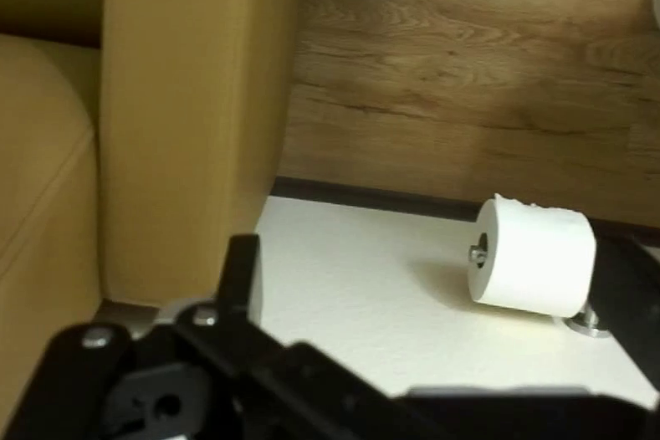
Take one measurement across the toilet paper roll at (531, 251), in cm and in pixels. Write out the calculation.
Actual size ≈ 11.5 cm
Edge pixels: (521, 310), (540, 207)
Size in the image = √((540 - 521)² + (310 - 207)²) = 105 px
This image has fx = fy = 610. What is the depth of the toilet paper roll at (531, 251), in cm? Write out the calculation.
Distance from the camera = focal length · actual size / size in the image = 610 · 11.5 / 105 = 66.8 cm
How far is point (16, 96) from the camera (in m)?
0.477
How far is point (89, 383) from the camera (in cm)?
9.5
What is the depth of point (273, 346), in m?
0.100
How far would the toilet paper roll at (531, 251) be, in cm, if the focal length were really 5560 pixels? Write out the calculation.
Distance from the camera = focal length · actual size / size in the image = 5560 · 11.5 / 105 = 609.0 cm
